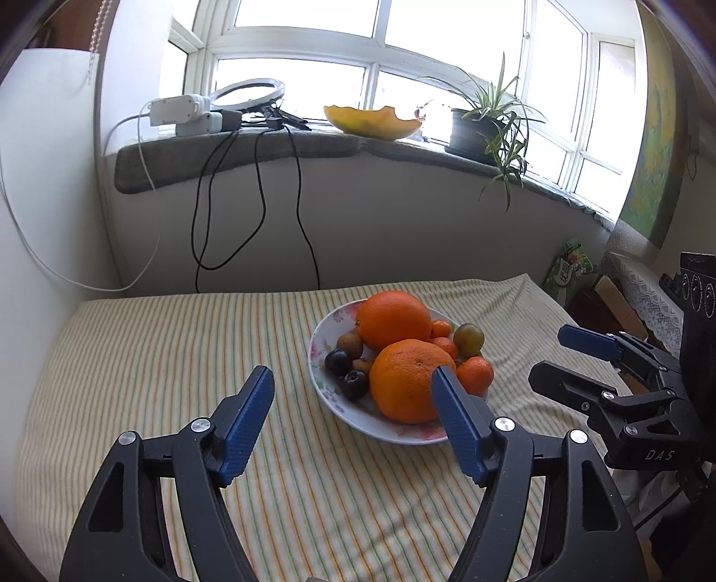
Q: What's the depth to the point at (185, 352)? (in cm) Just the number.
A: 24.8
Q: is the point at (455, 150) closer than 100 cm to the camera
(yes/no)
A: yes
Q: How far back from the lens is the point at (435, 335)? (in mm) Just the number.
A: 277
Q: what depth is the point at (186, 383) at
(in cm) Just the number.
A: 22.1
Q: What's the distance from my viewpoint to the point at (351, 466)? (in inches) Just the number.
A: 7.4
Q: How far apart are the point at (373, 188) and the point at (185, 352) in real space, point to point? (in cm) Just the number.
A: 38.4
